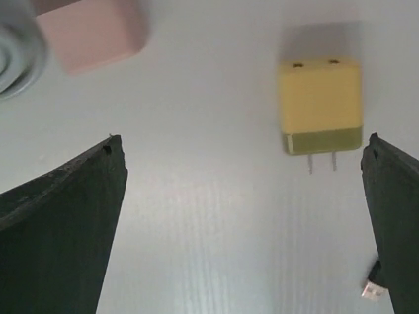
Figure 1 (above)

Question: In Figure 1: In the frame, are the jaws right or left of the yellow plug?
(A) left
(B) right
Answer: A

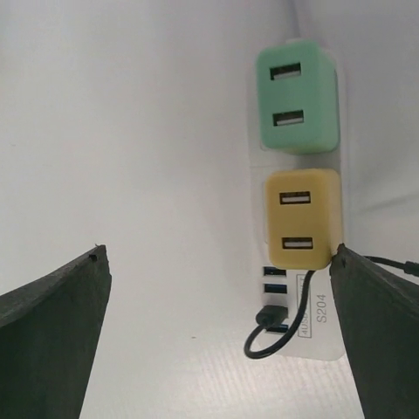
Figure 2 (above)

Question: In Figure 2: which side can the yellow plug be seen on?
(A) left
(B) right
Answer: B

